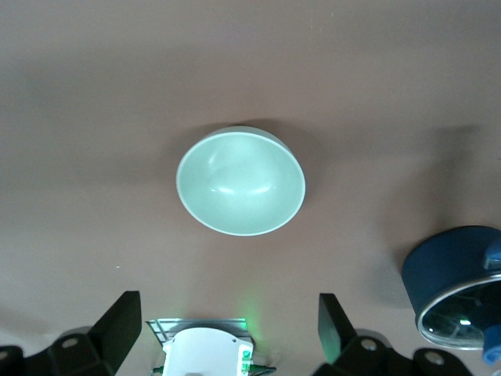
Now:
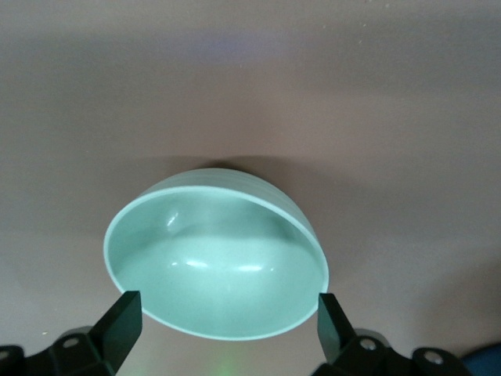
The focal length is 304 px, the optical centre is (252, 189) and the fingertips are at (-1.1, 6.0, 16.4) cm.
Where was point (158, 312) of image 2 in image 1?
[207, 221]
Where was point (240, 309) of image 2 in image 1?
[256, 216]
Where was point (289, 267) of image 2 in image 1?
[284, 187]
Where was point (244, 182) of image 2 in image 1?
[254, 130]
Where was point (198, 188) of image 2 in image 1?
[228, 134]
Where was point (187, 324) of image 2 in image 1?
[224, 228]
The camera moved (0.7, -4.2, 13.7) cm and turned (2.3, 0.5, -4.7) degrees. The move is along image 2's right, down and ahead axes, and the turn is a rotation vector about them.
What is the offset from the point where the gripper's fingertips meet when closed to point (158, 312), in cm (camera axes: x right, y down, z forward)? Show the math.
Same point in image 1: (207, 221)
Lens distortion: small
With the camera's turn undone = (207, 221) rotated by (-2.3, -0.5, 4.7) degrees = (201, 229)
Parallax in y = 229 - 312 = -83 px
Pixels from centre = 229 - 189 = 40 px
Depth = (focal length * move down - pixels from centre * move ahead) / parallax = (304 * (-4.2) - 40 * 13.7) / (-83) = (-1276.8 - 548) / (-83) = -1824.8 / (-83) = 22.0 cm
Right of the camera = (x - centre x) * depth / focal length = (158 - 252) * 22.0 / 304 = -6.8 cm
Down from the camera = (y - centre y) * depth / focal length = (312 - 189) * 22.0 / 304 = 8.9 cm
Offset = (right, down, depth) - fingertips = (-6.8, 8.9, 22.0) - (-1.1, 6.0, 16.4) = (-5.7, 2.9, 5.6) cm
Between the fingers? no
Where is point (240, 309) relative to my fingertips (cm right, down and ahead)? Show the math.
Same point in image 1: (256, 216)
Lens distortion: small
With the camera's turn undone = (256, 216) rotated by (-2.3, -0.5, 4.7) degrees = (251, 228)
Parallax in y = 228 - 309 = -81 px
Pixels from centre = 228 - 189 = 39 px
Depth = (focal length * move down - pixels from centre * move ahead) / parallax = (304 * (-4.2) - 39 * 13.7) / (-81) = (-1276.8 - 534.3) / (-81) = -1811.1 / (-81) = 22.4 cm
Right of the camera = (x - centre x) * depth / focal length = (240 - 252) * 22.4 / 304 = -0.9 cm
Down from the camera = (y - centre y) * depth / focal length = (309 - 189) * 22.4 / 304 = 8.8 cm
Offset = (right, down, depth) - fingertips = (-0.9, 8.8, 22.4) - (-1.1, 6.0, 16.4) = (0.2, 2.8, 6.0) cm
Between the fingers? no
